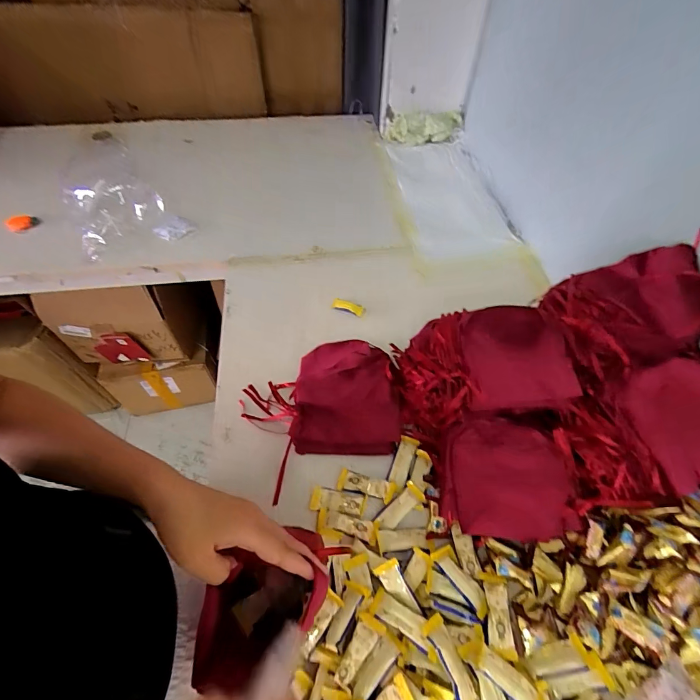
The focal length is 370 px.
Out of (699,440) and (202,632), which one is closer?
(202,632)

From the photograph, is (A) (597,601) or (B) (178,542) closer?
(B) (178,542)

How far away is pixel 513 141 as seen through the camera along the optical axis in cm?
106.2

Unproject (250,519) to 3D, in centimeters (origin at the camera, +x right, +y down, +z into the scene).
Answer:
(-8.1, 13.8, 30.5)

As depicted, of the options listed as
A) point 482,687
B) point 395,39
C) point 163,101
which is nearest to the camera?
point 482,687

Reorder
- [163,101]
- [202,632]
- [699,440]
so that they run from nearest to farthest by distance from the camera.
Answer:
[202,632] → [699,440] → [163,101]

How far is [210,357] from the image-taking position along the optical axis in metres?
1.199

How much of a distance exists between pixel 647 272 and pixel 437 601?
1.761ft

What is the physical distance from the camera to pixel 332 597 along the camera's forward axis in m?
0.440

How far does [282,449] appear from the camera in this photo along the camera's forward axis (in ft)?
1.882

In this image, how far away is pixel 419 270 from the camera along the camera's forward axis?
0.759 m

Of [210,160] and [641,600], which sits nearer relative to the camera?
[641,600]

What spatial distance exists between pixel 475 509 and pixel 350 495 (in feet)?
0.551

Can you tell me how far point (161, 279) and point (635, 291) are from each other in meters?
0.886

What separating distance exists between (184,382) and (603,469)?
1.151 metres

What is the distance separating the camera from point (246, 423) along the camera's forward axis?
59.7 centimetres

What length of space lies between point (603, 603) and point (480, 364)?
0.310 meters

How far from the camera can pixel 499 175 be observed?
1175mm

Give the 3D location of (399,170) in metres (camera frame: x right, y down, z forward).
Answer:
(0.144, -0.521, 1.058)

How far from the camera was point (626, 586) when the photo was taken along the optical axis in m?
0.441

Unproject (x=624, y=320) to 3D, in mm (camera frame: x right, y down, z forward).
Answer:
(362, -40, 482)

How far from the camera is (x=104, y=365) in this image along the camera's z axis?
114.6cm

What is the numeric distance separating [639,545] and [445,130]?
109.6cm
